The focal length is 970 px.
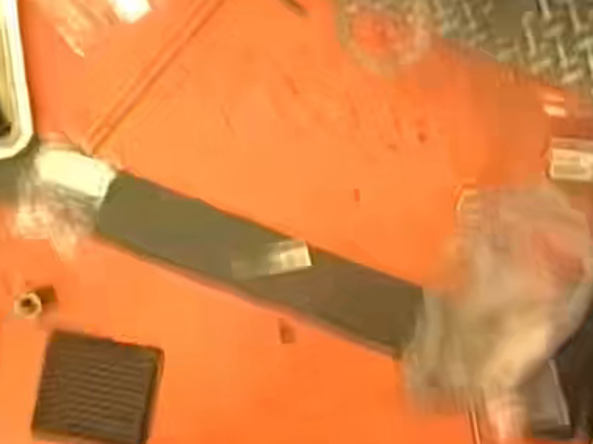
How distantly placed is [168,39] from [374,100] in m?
0.269

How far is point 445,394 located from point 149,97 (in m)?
0.526

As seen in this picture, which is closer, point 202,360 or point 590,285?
point 590,285

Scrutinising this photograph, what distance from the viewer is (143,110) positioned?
47.61 inches

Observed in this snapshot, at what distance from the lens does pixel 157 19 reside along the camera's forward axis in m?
1.197

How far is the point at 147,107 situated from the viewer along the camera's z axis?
1209 millimetres

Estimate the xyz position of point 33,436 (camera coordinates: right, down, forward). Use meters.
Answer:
(-0.327, 0.267, 1.226)

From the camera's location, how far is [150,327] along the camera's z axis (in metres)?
1.245

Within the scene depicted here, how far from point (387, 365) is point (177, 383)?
0.270 m

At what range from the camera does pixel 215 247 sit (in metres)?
1.238

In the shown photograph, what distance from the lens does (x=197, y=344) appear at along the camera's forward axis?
1252 millimetres

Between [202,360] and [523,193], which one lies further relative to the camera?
[202,360]

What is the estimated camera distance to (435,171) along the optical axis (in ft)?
3.895

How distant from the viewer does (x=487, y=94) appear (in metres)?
1.248

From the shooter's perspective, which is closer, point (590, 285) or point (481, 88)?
point (590, 285)

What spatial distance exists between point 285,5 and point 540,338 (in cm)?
51.5

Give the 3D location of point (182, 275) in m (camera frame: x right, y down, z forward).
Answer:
(-0.146, 0.068, 1.243)

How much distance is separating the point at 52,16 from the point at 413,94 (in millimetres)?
457

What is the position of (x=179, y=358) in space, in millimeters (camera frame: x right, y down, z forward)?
(-150, 175, 1253)

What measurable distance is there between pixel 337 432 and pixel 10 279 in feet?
1.505

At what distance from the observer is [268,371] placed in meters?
1.256
